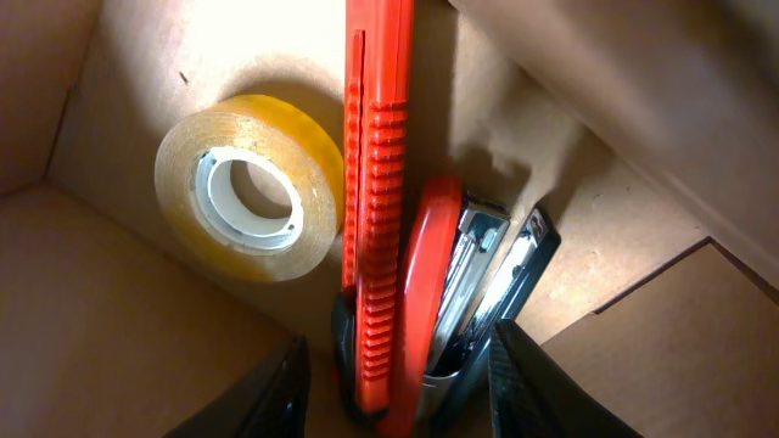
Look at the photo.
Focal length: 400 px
Find: distance between gripper tips and the yellow tape roll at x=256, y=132.
=> 0.069 m
